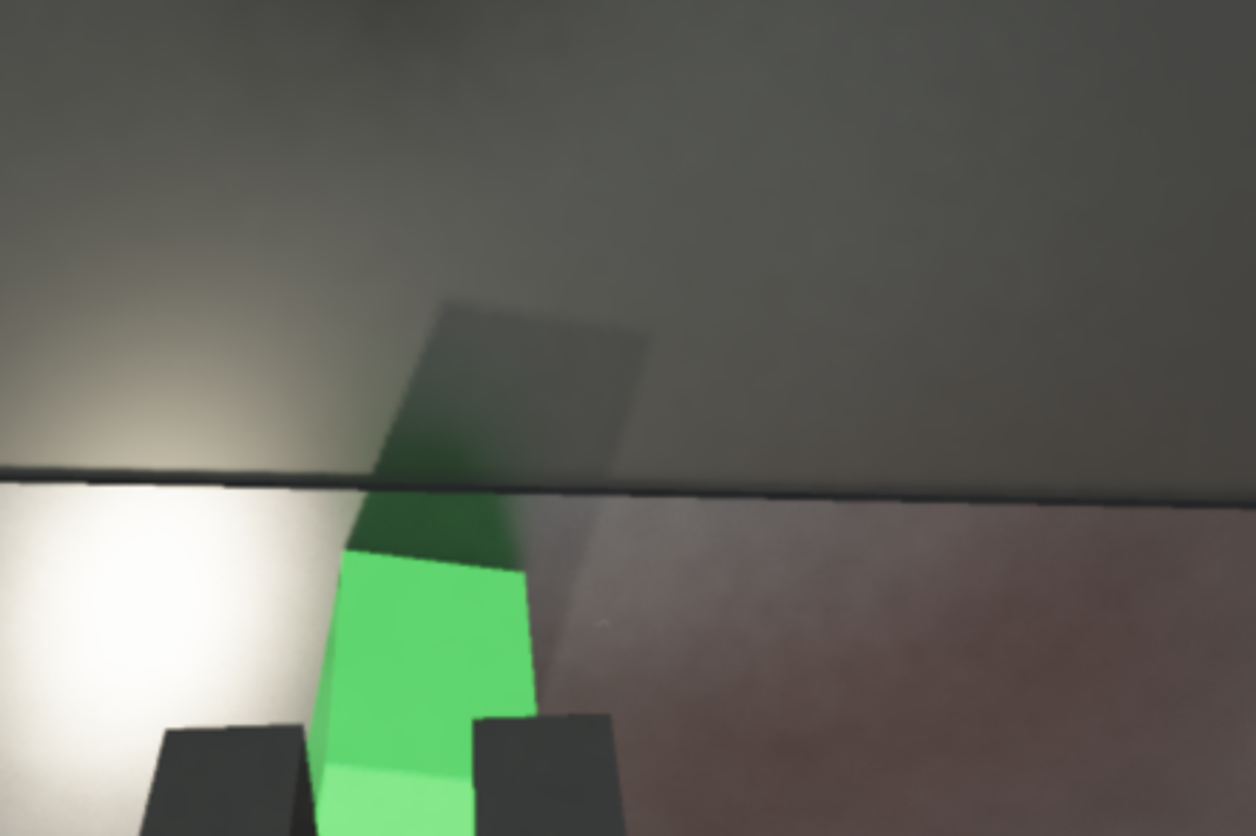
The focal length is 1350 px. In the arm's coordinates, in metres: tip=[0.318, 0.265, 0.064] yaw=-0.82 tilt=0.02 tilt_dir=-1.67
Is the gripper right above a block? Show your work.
Block: pixel (404, 789)
Where the gripper would land: (408, 272)
Error right in the picture ≈ -0.004 m
Error up in the picture ≈ -0.061 m
Picture right, in the arm's axes = (cos(yaw), sin(yaw)) = (cos(-0.82), sin(-0.82)) = (0.682, -0.731)
Picture up, in the arm's axes = (-sin(yaw), cos(yaw)) = (0.731, 0.682)
Move = error right · picture right + error up · picture up = -0.004 · (0.682, -0.731) + (-0.061) · (0.731, 0.682) = (-0.047, -0.039) m
Target = tip + move = (0.318, 0.265) + (-0.047, -0.039) = (0.271, 0.226) m
Distance to move = √((-0.047)² + (-0.039)²) = 0.061 m
Lined up (within 0.02 m)? 0.061 ≥ 0.02, so no
